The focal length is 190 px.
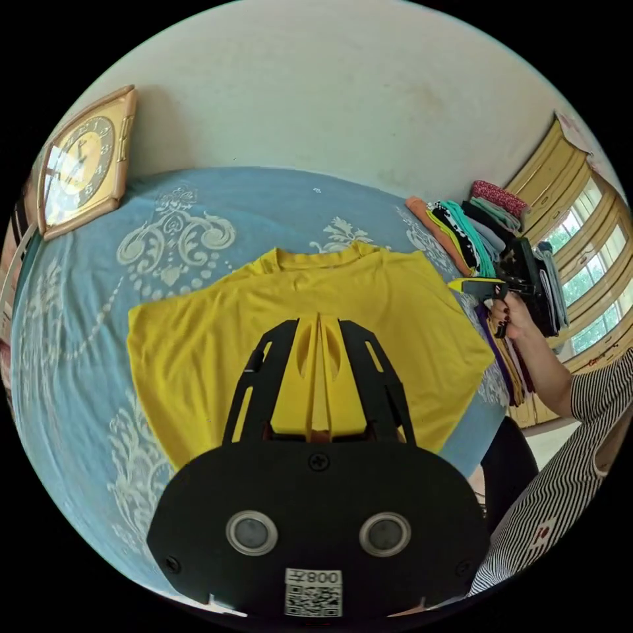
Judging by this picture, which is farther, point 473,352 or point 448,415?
point 473,352

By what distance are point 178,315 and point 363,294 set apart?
0.310m

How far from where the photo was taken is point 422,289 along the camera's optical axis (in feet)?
1.386

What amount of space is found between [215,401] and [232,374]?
3.8 centimetres

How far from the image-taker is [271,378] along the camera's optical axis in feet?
0.257

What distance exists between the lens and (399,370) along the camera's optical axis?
0.299m

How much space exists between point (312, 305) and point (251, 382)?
224 mm

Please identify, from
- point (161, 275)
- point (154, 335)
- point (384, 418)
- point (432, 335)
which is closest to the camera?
point (384, 418)

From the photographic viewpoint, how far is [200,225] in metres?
0.300

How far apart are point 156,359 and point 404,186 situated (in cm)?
109.1

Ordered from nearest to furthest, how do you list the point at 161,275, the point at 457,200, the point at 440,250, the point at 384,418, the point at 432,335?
the point at 384,418 < the point at 161,275 < the point at 432,335 < the point at 440,250 < the point at 457,200

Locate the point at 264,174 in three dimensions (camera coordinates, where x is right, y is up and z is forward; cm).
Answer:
(-16.5, 44.8, 44.6)

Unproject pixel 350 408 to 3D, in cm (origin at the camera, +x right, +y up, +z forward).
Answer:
(1.2, -3.4, 6.8)

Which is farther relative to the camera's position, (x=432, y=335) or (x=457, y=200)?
(x=457, y=200)

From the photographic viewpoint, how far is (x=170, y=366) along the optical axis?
0.176 m

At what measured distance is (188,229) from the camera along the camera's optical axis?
11.28 inches

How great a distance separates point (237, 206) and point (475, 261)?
32.12 inches

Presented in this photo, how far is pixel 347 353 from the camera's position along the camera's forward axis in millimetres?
92

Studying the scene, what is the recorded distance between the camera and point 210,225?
0.307 metres

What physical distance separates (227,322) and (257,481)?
221mm

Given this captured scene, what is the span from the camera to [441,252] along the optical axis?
0.623 m

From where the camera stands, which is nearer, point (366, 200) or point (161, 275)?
point (161, 275)

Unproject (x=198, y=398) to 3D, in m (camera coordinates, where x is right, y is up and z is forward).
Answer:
(-0.136, -0.087, 0.173)
